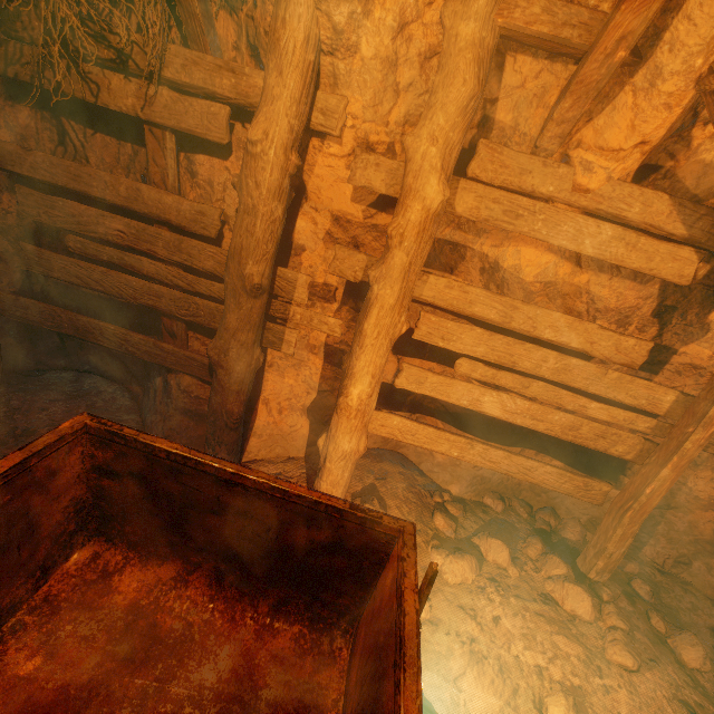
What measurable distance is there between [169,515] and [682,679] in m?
4.05

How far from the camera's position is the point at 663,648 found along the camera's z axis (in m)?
3.01

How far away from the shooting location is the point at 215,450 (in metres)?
3.36

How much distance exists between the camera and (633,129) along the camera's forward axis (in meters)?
2.24

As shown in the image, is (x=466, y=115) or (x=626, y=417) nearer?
(x=466, y=115)

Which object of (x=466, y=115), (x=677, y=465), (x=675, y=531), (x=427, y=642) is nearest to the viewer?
(x=466, y=115)

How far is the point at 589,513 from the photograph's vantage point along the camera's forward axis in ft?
13.4

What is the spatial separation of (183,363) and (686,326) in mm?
4629

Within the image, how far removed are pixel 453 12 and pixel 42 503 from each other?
325 cm

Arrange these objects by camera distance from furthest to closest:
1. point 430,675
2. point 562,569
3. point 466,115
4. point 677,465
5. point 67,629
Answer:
1. point 562,569
2. point 677,465
3. point 430,675
4. point 466,115
5. point 67,629

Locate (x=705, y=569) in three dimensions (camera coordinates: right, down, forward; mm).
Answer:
(3574, 2179, 3660)

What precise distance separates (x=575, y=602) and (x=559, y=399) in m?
1.70

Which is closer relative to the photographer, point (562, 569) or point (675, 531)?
point (562, 569)

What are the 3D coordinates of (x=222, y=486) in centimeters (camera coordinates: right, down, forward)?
(-57, 55, 151)

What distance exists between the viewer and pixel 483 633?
2.75 metres

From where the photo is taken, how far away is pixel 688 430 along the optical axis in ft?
9.22

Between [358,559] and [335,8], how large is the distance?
307 cm

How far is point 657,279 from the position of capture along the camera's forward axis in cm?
293

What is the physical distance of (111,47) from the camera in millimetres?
2598

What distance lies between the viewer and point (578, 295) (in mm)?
3105

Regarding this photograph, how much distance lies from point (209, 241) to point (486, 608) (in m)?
3.93

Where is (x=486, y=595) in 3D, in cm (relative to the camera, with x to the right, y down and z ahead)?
(111, 204, 305)

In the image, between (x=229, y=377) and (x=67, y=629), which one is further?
(x=229, y=377)
